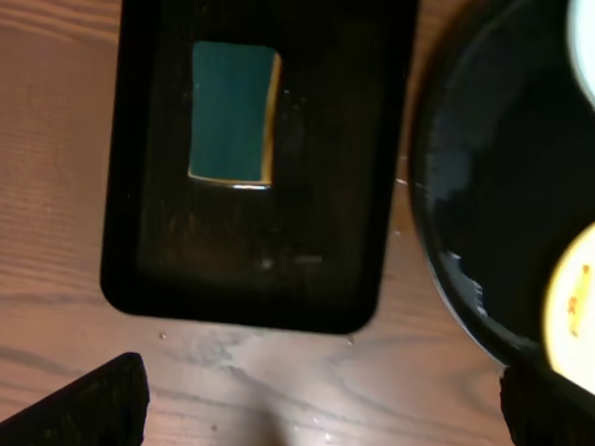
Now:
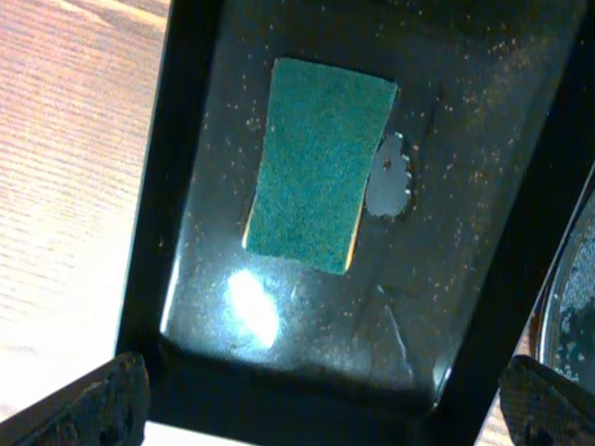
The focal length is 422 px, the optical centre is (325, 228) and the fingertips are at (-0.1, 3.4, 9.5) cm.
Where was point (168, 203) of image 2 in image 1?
[133, 162]
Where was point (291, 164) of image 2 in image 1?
[213, 111]
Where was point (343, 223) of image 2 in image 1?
[255, 146]
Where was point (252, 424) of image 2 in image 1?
[223, 317]
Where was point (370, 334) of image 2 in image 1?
[297, 243]
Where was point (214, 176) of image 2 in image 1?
[163, 139]
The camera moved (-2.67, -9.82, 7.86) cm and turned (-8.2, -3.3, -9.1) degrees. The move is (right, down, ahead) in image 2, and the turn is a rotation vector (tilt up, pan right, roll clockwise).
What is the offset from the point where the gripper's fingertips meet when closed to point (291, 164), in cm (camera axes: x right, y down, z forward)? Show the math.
Match in image 1: (213, 111)
Lens distortion: small
Corrected for the turn = (213, 111) rotated by (8.2, 3.3, 9.1) degrees = (259, 30)
Parallax in y = 30 - 164 = -134 px
Pixels from centre = 30 - 228 = -198 px
Depth = (focal length × move down - pixels from centre × move ahead) / parallax = (422 × (-9.82) - (-198) × 7.86) / (-134) = (-4144.04 - (-1556.28)) / (-134) = -2587.76 / (-134) = 19.3 cm
Right of the camera = (x - centre x) × depth / focal length = (291 - 325) × 19.3 / 422 = -1.6 cm
Down from the camera = (y - centre y) × depth / focal length = (164 - 228) × 19.3 / 422 = -2.9 cm
Offset = (right, down, depth) - fingertips = (-1.6, -2.9, 19.3) - (-0.1, 3.4, 9.5) = (-1.5, -6.3, 9.8) cm
Is that point where the fingertips would close? no
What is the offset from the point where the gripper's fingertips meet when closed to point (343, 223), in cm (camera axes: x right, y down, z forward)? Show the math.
Match in image 1: (255, 146)
Lens distortion: small
Corrected for the turn = (255, 146) rotated by (8.2, 3.3, 9.1) degrees = (297, 74)
Parallax in y = 74 - 223 = -149 px
Pixels from centre = 74 - 228 = -154 px
Depth = (focal length × move down - pixels from centre × move ahead) / parallax = (422 × (-9.82) - (-154) × 7.86) / (-149) = (-4144.04 - (-1210.44)) / (-149) = -2933.6 / (-149) = 19.7 cm
Right of the camera = (x - centre x) × depth / focal length = (343 - 325) × 19.7 / 422 = 0.8 cm
Down from the camera = (y - centre y) × depth / focal length = (223 - 228) × 19.7 / 422 = -0.2 cm
Offset = (right, down, depth) - fingertips = (0.8, -0.2, 19.7) - (-0.1, 3.4, 9.5) = (0.9, -3.6, 10.2) cm
Is that point where the fingertips would close? no
